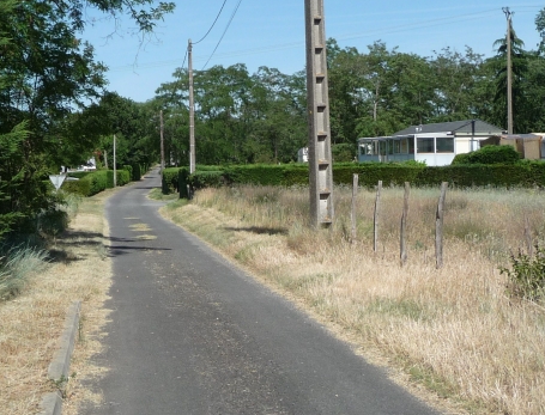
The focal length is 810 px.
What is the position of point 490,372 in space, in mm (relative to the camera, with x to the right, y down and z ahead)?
(1804, 1370, 6832)

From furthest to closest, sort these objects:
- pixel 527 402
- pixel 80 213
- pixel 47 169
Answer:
1. pixel 80 213
2. pixel 47 169
3. pixel 527 402

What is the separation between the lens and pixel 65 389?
22.8 feet

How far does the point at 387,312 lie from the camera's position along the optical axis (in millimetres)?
9728

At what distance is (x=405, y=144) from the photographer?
212 feet

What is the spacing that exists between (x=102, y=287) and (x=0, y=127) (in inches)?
131

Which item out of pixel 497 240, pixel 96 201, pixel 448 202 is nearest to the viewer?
pixel 497 240

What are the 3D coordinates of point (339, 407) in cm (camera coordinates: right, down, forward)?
(54, 162, 663)

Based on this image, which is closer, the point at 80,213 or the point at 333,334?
the point at 333,334

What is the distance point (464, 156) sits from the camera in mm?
48086

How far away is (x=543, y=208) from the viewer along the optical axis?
1780cm

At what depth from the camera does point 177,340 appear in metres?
9.39

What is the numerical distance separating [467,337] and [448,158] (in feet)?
181

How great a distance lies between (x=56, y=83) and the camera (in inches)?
657

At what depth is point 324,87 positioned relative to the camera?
54.1ft

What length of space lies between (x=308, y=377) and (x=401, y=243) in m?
5.61

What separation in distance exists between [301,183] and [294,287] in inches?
1336

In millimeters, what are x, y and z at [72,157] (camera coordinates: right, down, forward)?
(-4596, -1156, 18439)

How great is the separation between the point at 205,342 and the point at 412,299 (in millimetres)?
2684

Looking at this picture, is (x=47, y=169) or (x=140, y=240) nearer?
(x=47, y=169)

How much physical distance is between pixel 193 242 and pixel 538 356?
53.3 feet

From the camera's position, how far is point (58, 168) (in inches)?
771
